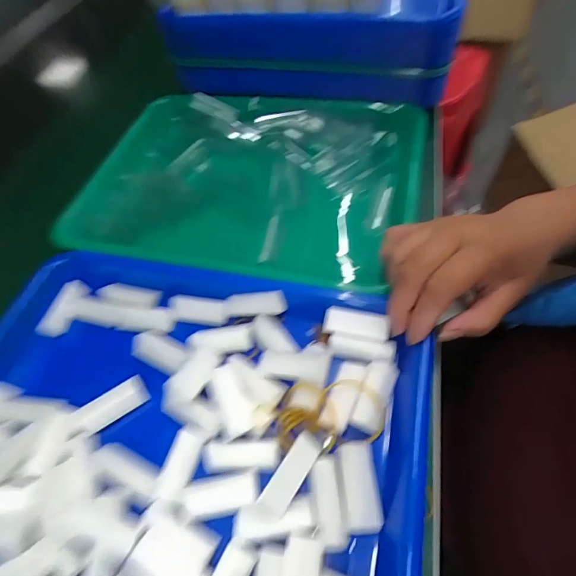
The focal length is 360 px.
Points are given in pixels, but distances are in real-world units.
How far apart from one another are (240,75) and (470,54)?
0.798 meters

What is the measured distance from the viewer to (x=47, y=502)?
0.225m

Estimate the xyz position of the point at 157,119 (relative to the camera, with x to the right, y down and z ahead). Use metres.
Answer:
(-0.158, -0.204, 0.431)

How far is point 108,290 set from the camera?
313mm

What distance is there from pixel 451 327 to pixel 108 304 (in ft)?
0.888

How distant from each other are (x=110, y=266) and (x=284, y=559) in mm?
259

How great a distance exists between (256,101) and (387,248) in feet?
0.865

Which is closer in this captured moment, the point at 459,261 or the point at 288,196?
the point at 459,261

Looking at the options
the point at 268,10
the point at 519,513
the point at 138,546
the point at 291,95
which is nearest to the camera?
the point at 138,546

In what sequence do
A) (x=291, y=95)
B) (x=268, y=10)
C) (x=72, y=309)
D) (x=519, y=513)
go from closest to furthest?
(x=519, y=513) → (x=72, y=309) → (x=268, y=10) → (x=291, y=95)

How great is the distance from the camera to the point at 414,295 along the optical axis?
23.6cm

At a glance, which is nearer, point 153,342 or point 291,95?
point 153,342

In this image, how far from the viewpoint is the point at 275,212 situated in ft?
1.188

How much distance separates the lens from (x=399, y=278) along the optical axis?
240 mm

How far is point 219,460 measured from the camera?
232 millimetres

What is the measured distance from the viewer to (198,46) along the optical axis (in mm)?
386

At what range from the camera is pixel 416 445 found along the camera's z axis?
229 millimetres

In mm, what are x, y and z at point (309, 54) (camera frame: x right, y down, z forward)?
(22, -240, 366)

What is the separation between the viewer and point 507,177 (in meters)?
0.787

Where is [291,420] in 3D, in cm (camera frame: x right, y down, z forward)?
(0.2, 8.9, 24.0)

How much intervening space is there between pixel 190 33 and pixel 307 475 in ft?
1.410

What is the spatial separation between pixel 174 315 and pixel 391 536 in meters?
0.213

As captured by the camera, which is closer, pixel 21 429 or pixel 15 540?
pixel 15 540
